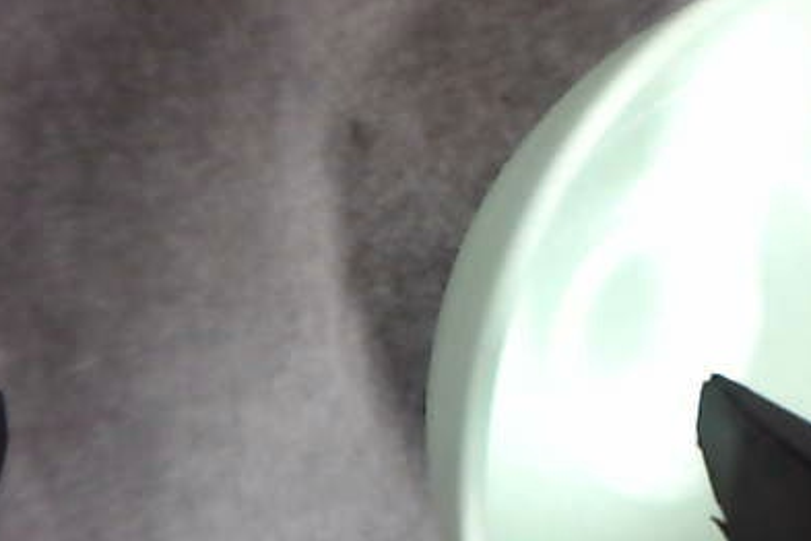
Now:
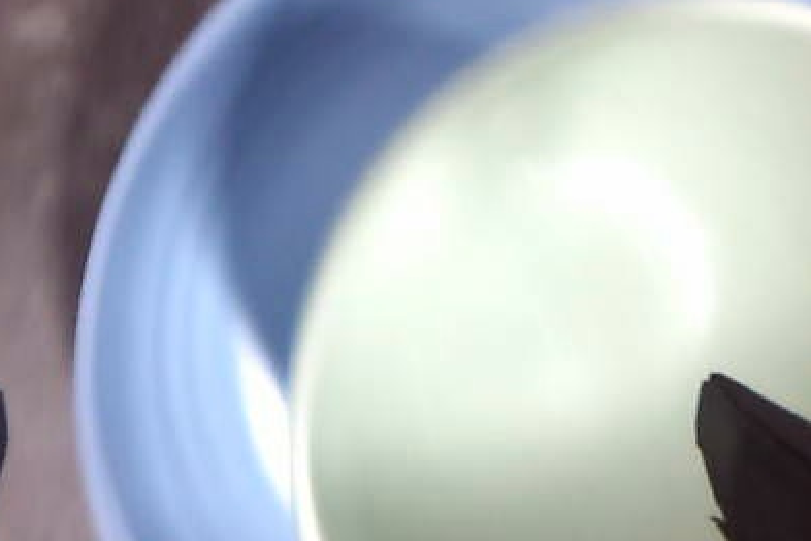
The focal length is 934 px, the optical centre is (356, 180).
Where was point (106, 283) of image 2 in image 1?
out of view
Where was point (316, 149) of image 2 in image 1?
out of view
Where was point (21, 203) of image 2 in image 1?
out of view
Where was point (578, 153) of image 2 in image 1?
out of view
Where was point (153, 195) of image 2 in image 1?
out of view
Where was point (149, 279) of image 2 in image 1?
out of view
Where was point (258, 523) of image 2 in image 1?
out of view
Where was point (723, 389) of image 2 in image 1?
on the gripper
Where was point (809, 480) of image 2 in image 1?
on the gripper
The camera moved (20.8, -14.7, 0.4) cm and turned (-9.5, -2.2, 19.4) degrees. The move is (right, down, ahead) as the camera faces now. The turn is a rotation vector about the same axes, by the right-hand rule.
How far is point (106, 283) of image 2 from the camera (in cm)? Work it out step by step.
In image 1: out of view, so can't triangulate
Estimated depth ≈ 16.4 cm
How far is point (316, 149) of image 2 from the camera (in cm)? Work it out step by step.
In image 1: out of view, so can't triangulate
Estimated depth ≈ 18.9 cm
